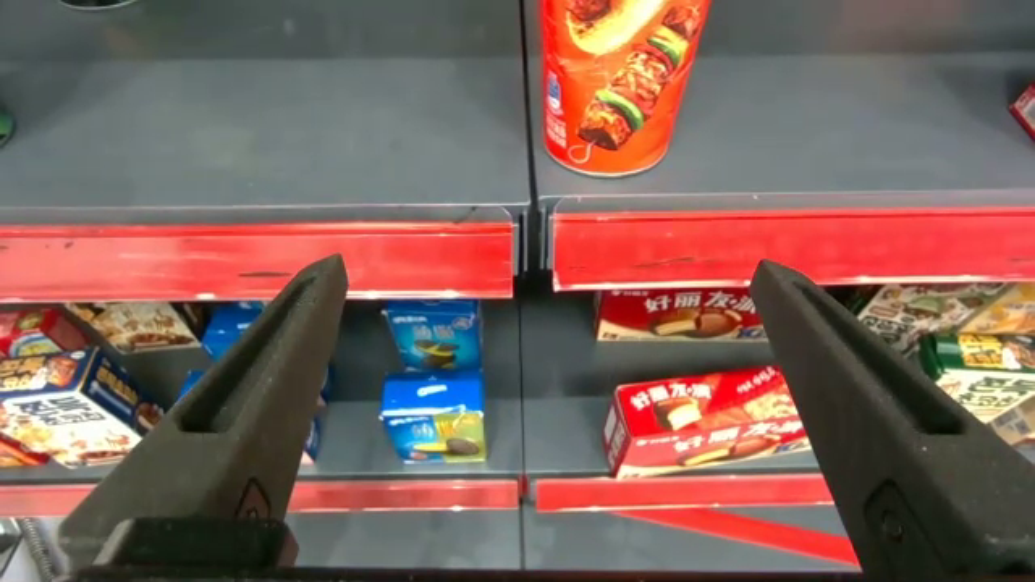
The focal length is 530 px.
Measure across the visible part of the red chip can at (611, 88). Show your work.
Real size: about 6.5 cm
Opposite edges: (544, 88), (683, 88)
Size in pixels = 683 - 544 = 139 px
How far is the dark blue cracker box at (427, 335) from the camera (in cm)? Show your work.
Real size: about 9.6 cm
Opposite edges: (394, 336), (480, 334)
Size in pixels = sqrt((480 - 394)^2 + (336 - 334)^2) = 86 px
Depth = focal length * real size / size in pixels = 530 * 9.6 / 86 = 59.2 cm
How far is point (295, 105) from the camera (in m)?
0.32
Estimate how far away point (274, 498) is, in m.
0.09
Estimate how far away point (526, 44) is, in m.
0.36
